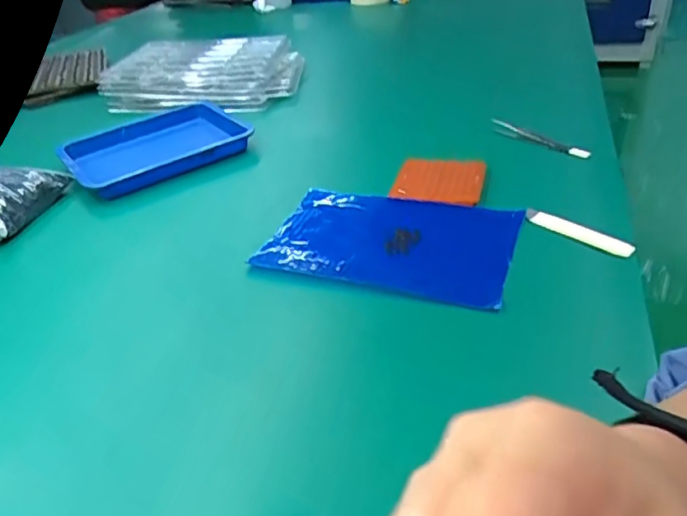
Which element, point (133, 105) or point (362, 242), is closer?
point (362, 242)

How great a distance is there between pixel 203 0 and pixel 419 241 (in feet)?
4.229

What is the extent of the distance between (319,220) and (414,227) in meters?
0.097

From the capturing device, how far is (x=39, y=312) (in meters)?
0.477

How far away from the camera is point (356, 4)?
1.434 meters

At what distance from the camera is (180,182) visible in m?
0.678

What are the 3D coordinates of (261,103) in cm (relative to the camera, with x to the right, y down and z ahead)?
(-12.4, -23.3, 86.1)

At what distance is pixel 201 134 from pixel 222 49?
22.7 cm

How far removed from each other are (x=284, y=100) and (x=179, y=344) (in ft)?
1.747

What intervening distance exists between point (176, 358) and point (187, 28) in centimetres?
138.0

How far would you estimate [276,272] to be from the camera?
1.649 feet

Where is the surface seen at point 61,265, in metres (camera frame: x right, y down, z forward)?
(-0.267, 0.007, 0.538)

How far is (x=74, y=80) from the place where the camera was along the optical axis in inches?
38.60

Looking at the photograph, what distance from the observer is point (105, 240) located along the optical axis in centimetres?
57.7

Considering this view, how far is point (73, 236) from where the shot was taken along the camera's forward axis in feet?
1.919

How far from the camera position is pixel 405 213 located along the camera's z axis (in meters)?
0.567

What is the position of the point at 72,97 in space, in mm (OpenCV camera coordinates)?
(-446, -263, 936)

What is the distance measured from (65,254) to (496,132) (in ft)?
1.646

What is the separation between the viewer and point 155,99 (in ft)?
2.900

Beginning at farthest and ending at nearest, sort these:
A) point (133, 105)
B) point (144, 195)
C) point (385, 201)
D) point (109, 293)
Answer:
point (133, 105)
point (144, 195)
point (385, 201)
point (109, 293)

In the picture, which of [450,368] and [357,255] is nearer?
[450,368]

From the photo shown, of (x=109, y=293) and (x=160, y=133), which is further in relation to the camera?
(x=160, y=133)

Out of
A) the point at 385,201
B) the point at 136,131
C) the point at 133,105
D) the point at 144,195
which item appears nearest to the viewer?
the point at 385,201
